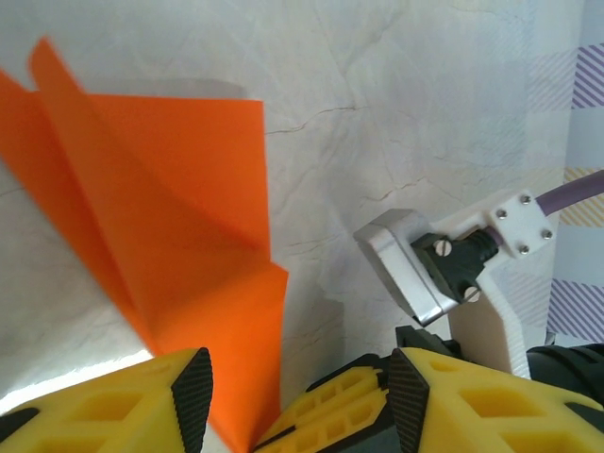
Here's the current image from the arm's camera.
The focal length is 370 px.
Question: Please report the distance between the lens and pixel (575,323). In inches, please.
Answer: Approximately 22.4 in.

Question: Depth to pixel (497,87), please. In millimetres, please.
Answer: Approximately 310 mm.

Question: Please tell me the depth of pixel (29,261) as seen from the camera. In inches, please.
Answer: Approximately 3.8 in.

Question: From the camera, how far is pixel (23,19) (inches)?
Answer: Approximately 3.5 in.

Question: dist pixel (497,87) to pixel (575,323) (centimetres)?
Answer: Approximately 45.4 cm.

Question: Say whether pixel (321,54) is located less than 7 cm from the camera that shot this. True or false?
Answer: False.

